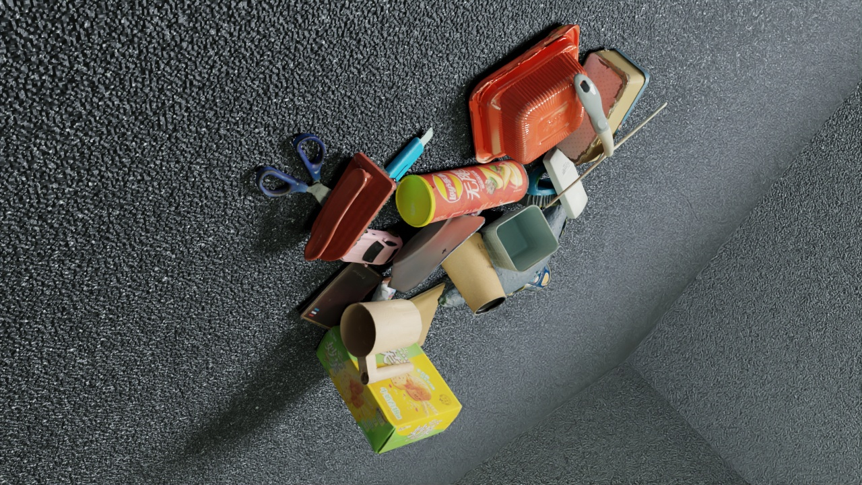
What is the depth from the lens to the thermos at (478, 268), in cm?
104.0
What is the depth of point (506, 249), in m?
1.129
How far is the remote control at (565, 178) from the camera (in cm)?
106.7
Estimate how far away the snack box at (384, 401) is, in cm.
102.1
